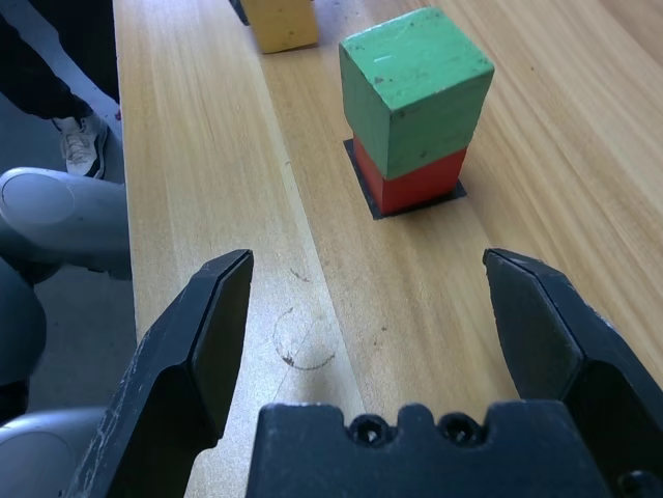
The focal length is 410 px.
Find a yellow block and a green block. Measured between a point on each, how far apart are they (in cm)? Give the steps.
Yellow block: at (284, 25), depth ≈ 24.3 cm
Green block: at (415, 77), depth ≈ 14.3 cm
Gap across the image ≈ 9.3 cm
Depth gap = 24.3 - 14.3 = 10.0 cm
Straight-line distance = √(gap across the image² + depth gap²) = √(9.3² + 10.0²) = 13.7 cm
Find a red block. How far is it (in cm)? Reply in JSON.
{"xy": [433, 181], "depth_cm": 19.1}
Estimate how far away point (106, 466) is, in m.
0.066
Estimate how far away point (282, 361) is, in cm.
17.7
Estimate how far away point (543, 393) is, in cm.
8.6
